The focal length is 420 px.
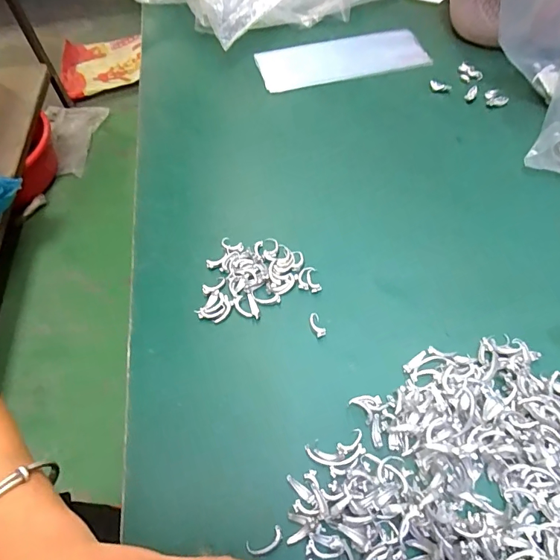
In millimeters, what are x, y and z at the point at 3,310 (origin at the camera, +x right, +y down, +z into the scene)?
(-810, 91, 1235)

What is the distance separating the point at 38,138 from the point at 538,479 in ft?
4.803

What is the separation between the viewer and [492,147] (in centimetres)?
41.5

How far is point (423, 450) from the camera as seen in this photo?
0.255 metres

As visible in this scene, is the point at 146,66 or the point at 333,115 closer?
the point at 333,115

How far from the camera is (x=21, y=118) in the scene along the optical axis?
4.238ft

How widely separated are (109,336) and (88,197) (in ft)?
1.872

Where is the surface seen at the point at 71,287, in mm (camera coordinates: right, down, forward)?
(-609, 21, 1233)

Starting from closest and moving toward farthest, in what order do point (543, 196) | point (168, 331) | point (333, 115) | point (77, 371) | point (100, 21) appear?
point (168, 331) → point (543, 196) → point (333, 115) → point (77, 371) → point (100, 21)

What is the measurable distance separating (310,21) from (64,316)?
997 mm

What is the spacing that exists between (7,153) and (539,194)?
4.448 ft

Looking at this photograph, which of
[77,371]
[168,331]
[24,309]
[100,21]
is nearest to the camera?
[168,331]

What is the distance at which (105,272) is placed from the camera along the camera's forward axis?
122.2 centimetres

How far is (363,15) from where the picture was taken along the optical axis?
55.3cm

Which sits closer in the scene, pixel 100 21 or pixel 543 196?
pixel 543 196

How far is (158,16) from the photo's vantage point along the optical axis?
0.579 meters

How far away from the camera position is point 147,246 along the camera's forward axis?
1.195 ft

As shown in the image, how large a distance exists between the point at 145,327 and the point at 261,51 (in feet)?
1.188

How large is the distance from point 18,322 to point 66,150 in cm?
68.2

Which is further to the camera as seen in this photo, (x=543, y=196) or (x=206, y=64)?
(x=206, y=64)

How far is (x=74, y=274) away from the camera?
125.8 cm

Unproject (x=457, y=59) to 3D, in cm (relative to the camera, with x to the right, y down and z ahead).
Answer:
(20.7, -25.6, 49.1)

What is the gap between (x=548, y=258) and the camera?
0.353 m
